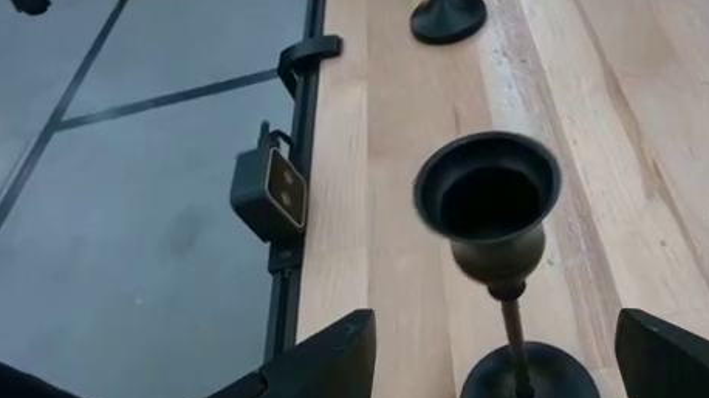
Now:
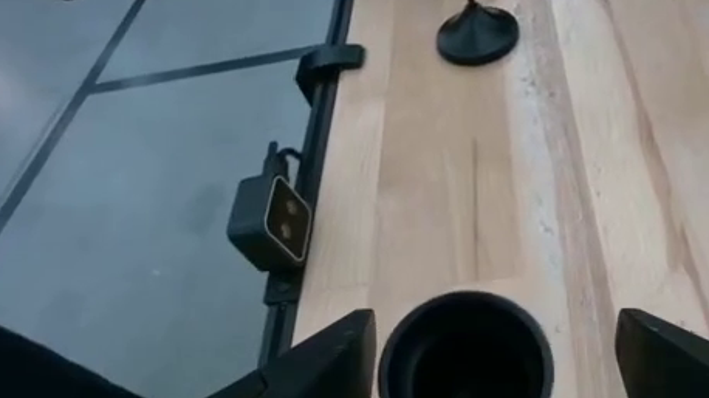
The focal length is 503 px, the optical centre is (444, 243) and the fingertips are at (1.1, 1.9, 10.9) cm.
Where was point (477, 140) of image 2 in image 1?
[457, 107]
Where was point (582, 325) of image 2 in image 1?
[572, 256]
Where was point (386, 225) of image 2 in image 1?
[378, 190]
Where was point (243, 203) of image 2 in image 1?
[243, 174]
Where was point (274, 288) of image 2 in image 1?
[277, 257]
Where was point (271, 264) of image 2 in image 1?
[274, 231]
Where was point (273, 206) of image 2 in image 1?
[272, 174]
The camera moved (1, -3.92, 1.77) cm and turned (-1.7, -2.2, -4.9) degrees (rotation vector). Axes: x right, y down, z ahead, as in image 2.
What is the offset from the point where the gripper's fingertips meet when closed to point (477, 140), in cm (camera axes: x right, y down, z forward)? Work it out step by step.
Same point in image 1: (457, 107)
Lens distortion: small
Without the rotation = (457, 107) rotated by (1.7, 2.2, 4.9) degrees = (489, 93)
Parallax in y = 93 - 140 = -47 px
Pixels from centre = 93 - 243 = -150 px
Depth = (focal length * move down - pixels from centre * move ahead) / parallax = (503 * (-3.92) - (-150) * 1.77) / (-47) = (-1971.76 - (-265.5)) / (-47) = -1706.26 / (-47) = 36.3 cm
Right of the camera = (x - centre x) * depth / focal length = (477 - 444) * 36.3 / 503 = 2.4 cm
Down from the camera = (y - centre y) * depth / focal length = (140 - 243) * 36.3 / 503 = -7.4 cm
Offset = (right, down, depth) - fingertips = (2.4, -7.4, 36.3) - (1.1, 1.9, 10.9) = (1.3, -9.3, 25.4) cm
Would closing now pinch that exact spot? no
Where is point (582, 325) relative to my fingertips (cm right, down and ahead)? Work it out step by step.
Same point in image 1: (572, 256)
Lens distortion: small
Without the rotation = (572, 256) rotated by (1.7, 2.2, 4.9) degrees = (592, 253)
Parallax in y = 253 - 325 = -72 px
Pixels from centre = 253 - 243 = 10 px
Depth = (focal length * move down - pixels from centre * move ahead) / parallax = (503 * (-3.92) - 10 * 1.77) / (-72) = (-1971.76 - 17.7) / (-72) = -1989.46 / (-72) = 27.6 cm
Right of the camera = (x - centre x) * depth / focal length = (582 - 444) * 27.6 / 503 = 7.6 cm
Down from the camera = (y - centre y) * depth / focal length = (325 - 243) * 27.6 / 503 = 4.5 cm
Offset = (right, down, depth) - fingertips = (7.6, 4.5, 27.6) - (1.1, 1.9, 10.9) = (6.5, 2.6, 16.7) cm
Would closing now pinch that exact spot? no
